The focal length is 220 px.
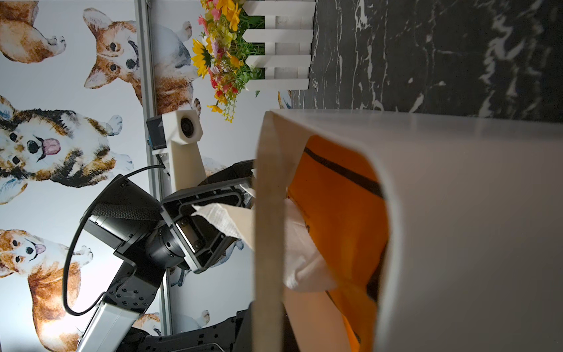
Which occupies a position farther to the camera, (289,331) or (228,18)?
(228,18)

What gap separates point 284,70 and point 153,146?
28.4cm

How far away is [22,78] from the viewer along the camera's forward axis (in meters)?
0.613

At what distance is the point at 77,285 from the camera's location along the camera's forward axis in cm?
65.6

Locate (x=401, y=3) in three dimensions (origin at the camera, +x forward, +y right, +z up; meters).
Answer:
(0.173, 0.087, 0.117)

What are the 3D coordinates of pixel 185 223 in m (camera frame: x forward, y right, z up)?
(0.204, -0.091, -0.042)

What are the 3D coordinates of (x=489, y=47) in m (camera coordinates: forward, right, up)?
(0.113, 0.097, 0.056)

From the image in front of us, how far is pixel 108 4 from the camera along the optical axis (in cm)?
63.4

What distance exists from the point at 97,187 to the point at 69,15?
47.3cm

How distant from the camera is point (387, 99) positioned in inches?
7.57

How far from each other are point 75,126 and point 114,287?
1.904ft

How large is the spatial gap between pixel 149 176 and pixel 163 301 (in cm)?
37.5

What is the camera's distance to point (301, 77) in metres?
0.439

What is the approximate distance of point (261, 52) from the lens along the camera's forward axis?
414 millimetres

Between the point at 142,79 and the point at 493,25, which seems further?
the point at 142,79

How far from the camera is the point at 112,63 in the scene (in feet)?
2.101

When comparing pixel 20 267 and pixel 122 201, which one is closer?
pixel 122 201

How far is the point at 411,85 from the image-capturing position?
0.164 meters

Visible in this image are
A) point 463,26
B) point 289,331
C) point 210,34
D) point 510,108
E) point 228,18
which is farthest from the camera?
point 210,34

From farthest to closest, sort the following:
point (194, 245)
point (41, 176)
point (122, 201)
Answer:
point (41, 176), point (122, 201), point (194, 245)

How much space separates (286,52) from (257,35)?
58 mm

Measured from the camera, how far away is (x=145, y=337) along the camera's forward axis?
16.02 inches

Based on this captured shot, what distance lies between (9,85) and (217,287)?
33.04 inches
